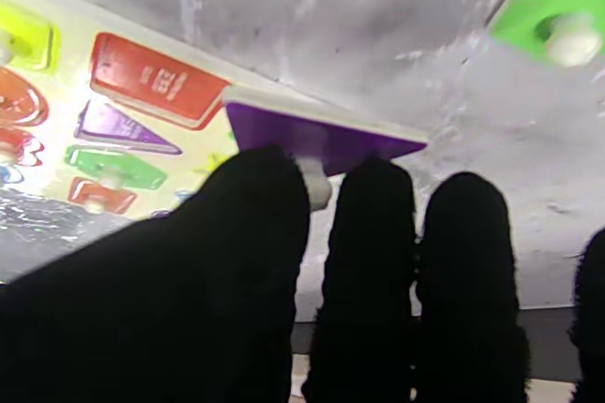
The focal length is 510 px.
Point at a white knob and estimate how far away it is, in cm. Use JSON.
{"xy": [575, 40], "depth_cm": 13.9}
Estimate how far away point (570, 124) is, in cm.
19.6
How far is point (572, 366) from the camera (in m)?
0.46
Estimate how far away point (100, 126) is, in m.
0.24
